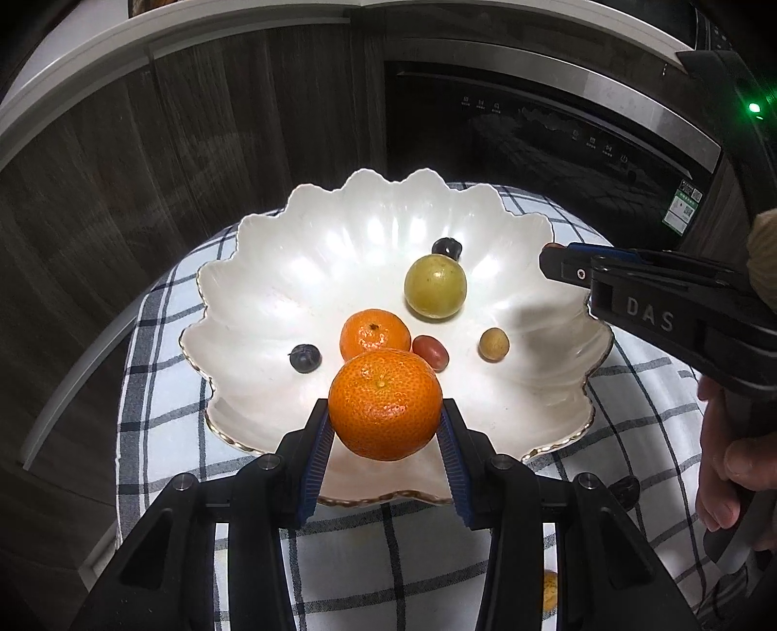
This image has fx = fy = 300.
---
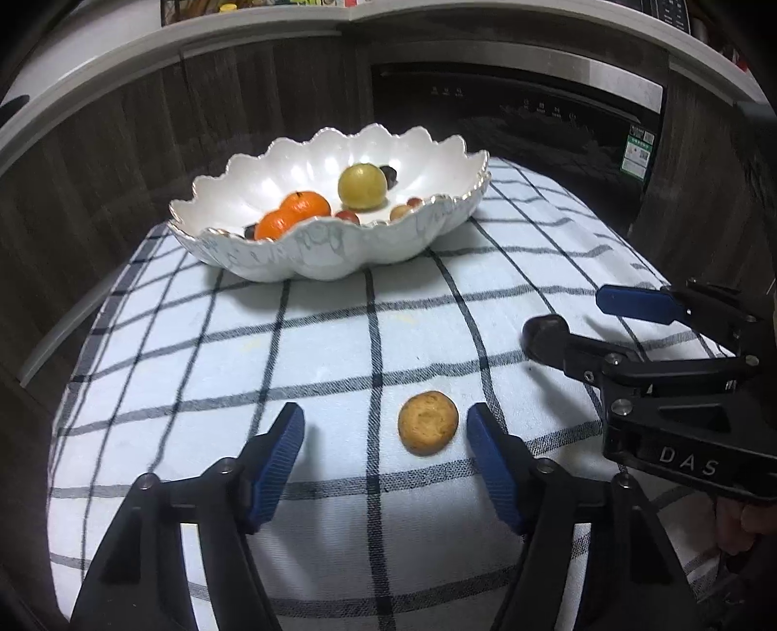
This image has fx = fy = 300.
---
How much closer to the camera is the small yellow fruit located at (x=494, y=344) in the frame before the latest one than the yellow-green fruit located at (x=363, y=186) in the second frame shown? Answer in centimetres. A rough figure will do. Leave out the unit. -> 5
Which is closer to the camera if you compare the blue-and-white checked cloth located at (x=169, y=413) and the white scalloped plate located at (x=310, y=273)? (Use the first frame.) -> blue-and-white checked cloth
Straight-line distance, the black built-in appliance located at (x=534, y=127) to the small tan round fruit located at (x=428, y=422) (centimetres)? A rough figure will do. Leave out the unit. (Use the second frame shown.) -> 52
